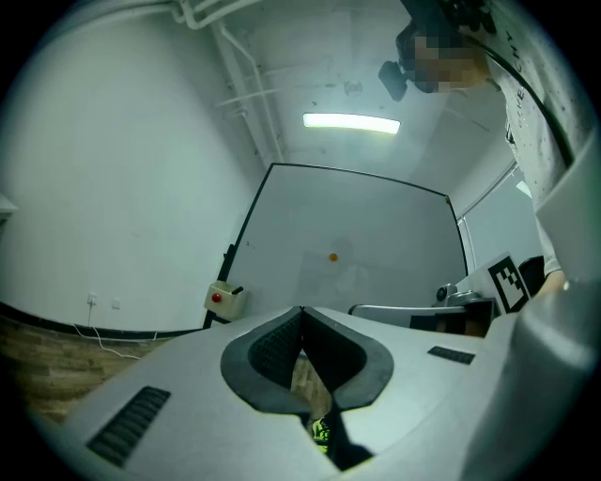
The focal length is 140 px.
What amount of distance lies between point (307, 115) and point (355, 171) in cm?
139.0

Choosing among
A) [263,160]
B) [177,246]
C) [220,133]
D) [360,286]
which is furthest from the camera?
[263,160]

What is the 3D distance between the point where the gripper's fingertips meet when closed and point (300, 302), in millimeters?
493

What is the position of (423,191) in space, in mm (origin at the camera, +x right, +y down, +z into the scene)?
(877, -343, 798)

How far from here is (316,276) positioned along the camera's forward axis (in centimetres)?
59.9

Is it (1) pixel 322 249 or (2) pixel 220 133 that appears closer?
(1) pixel 322 249

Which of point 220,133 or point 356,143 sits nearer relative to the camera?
point 220,133

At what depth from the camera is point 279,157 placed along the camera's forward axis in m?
2.727

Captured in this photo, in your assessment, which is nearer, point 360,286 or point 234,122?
point 360,286

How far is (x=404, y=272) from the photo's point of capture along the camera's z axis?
0.585 meters

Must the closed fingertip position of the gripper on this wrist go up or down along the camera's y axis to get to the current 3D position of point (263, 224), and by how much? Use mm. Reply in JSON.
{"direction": "up", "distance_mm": 131}

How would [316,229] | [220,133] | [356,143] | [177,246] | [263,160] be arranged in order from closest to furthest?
[316,229] → [177,246] → [220,133] → [356,143] → [263,160]

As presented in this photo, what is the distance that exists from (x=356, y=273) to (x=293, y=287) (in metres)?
0.283

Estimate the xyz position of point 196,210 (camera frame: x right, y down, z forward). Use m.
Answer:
(-1.416, -0.388, 1.675)

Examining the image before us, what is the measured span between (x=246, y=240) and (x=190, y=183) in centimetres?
157.3

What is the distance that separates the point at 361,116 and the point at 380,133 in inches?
42.24

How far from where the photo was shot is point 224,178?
6.759 ft

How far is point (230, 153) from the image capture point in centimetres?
202.8

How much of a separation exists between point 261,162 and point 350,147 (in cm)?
198.8

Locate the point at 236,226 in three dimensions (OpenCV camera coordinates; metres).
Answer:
(-1.218, -0.234, 2.560)

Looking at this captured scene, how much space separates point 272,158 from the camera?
9.299ft

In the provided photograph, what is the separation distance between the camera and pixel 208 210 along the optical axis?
1.885 metres

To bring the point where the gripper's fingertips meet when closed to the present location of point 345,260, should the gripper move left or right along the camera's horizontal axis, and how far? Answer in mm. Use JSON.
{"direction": "right", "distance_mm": 196}

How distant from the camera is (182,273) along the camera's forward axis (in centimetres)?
156.1

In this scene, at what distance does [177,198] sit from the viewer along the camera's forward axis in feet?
4.432

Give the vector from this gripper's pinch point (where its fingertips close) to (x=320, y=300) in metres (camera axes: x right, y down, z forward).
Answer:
(0.077, 0.200, 0.448)

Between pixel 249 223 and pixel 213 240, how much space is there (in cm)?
175.2
